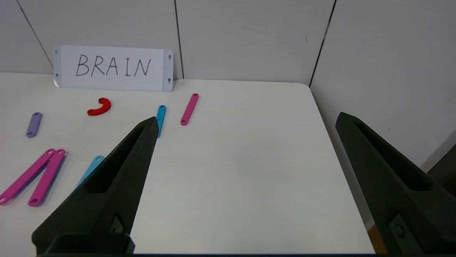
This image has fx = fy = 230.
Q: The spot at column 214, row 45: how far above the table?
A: 0.110 m
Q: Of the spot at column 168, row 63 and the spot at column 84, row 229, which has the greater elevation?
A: the spot at column 84, row 229
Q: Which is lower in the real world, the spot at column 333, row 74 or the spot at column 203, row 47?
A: the spot at column 333, row 74
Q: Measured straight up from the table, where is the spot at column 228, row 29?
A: 0.154 m
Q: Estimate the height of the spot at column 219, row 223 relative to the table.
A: 0.000 m
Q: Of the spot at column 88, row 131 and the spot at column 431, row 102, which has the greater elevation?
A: the spot at column 431, row 102
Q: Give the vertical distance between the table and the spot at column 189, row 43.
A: 0.113 m
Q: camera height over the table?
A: 0.388 m
